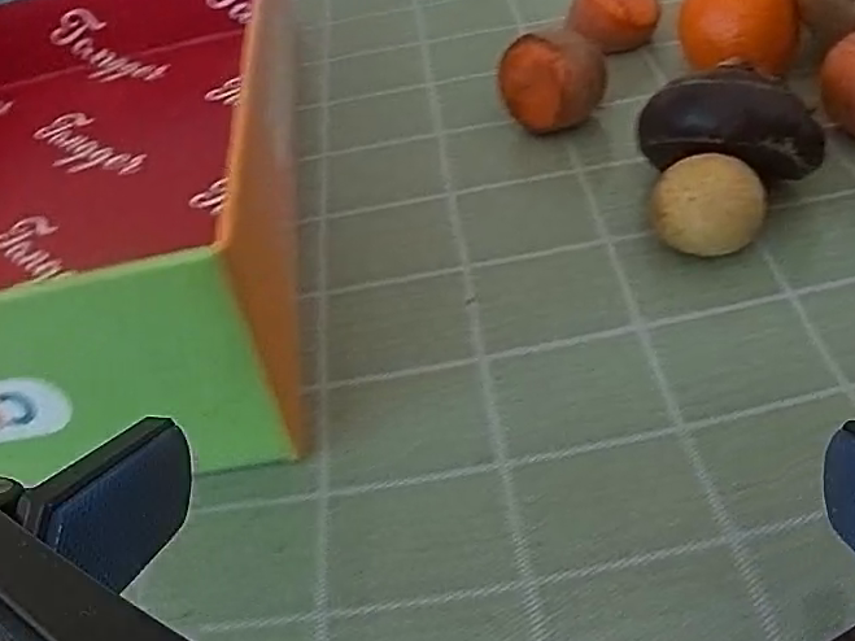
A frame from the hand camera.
Depth of the small round tan fruit seen at (709, 203) from the viewer? Answer in a sentence. -> From the viewpoint of this photo, the small round tan fruit seen at (709, 203) is 22.7 cm away.
What would you say the width of the small round tan fruit seen at (709, 203) is? Answer in a sentence. -> To fit around the small round tan fruit seen at (709, 203), the fingers should spread 2.8 cm.
Depth reading at the box? Answer in a sentence. -> The box appears at a camera distance of 28.0 cm.
